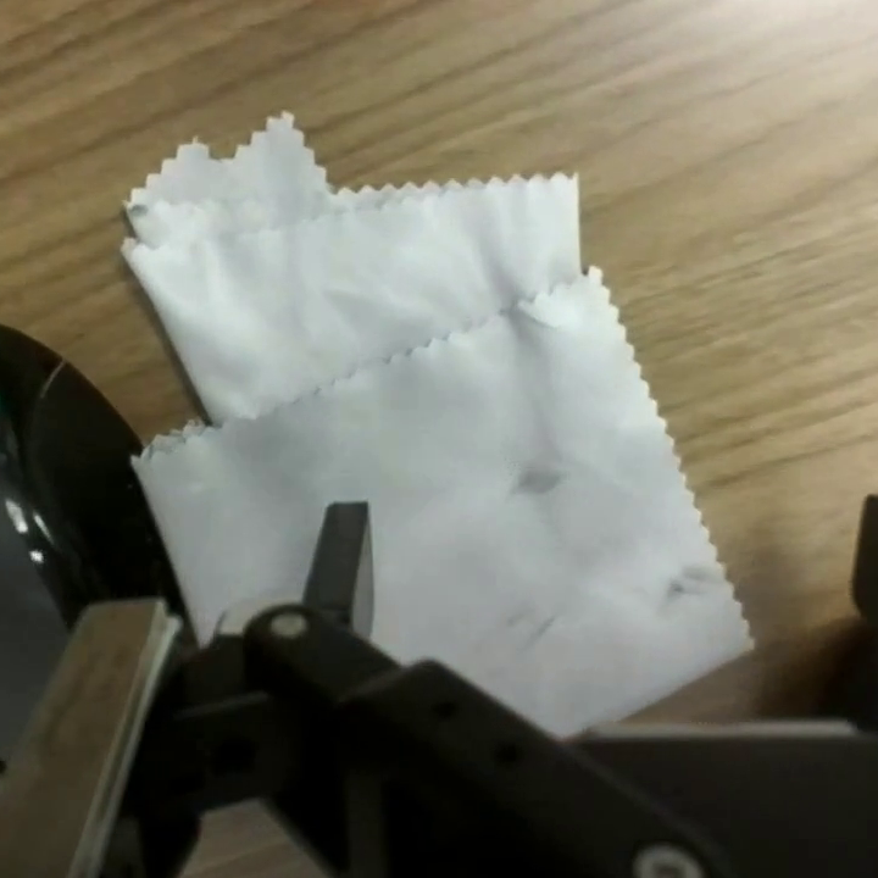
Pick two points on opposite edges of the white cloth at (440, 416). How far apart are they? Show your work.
Actual span: about 10.7 cm
Endpoints: (159, 526), (629, 343)
Span in the image = sqrt((629 - 159)^2 + (526 - 343)^2) = 504 px
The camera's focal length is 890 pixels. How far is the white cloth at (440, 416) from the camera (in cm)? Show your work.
Distance from the camera = focal length * actual span / span in the image = 890 * 10.7 / 504 = 18.9 cm
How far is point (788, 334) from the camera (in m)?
0.191
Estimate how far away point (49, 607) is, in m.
0.158
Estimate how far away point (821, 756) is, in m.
0.093
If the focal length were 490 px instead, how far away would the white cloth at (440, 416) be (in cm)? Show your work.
Distance from the camera = focal length * actual span / span in the image = 490 * 10.7 / 504 = 10.4 cm
